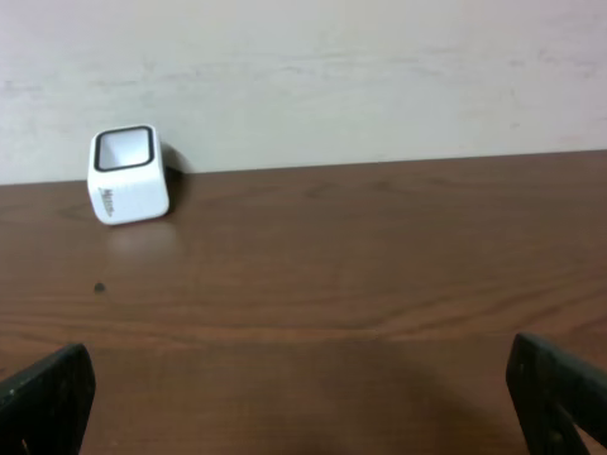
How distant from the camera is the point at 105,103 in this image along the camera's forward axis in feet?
1.800

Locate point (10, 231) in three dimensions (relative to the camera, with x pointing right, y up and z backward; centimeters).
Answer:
(-36.1, -0.6, -49.3)

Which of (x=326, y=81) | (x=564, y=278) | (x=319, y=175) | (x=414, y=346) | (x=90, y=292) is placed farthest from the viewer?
(x=319, y=175)

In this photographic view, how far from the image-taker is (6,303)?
379 mm

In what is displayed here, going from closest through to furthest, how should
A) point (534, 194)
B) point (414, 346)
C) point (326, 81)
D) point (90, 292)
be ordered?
1. point (414, 346)
2. point (90, 292)
3. point (534, 194)
4. point (326, 81)

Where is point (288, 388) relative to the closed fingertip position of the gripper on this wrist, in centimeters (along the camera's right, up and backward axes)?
(-0.7, -7.5, -18.4)

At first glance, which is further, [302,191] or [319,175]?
[319,175]

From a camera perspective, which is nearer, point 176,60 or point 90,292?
point 90,292

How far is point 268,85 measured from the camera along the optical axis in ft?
1.755

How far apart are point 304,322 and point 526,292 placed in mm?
188

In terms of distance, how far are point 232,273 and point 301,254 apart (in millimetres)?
71

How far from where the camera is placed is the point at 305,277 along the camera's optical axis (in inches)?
14.98

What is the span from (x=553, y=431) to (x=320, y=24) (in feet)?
1.647

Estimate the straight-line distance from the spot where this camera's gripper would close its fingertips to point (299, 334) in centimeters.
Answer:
23.2

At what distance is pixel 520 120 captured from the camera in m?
0.556

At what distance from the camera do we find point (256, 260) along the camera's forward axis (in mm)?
410

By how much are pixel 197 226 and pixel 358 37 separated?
302 millimetres

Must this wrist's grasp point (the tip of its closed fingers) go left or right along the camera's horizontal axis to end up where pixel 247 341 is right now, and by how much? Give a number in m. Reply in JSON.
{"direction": "left", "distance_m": 0.041}

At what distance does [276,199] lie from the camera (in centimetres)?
52.0

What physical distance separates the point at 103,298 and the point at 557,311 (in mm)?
388

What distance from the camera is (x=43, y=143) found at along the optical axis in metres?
0.581

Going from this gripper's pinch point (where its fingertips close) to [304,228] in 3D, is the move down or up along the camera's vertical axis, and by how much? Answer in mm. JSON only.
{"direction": "up", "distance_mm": 34}

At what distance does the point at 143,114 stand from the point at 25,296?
0.284 metres

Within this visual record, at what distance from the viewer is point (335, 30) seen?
1.636ft

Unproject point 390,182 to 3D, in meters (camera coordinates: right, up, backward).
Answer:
(0.112, 0.058, -0.536)

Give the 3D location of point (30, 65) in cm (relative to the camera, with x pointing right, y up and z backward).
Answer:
(-35.8, 21.3, -52.4)

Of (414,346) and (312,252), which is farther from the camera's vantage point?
(312,252)
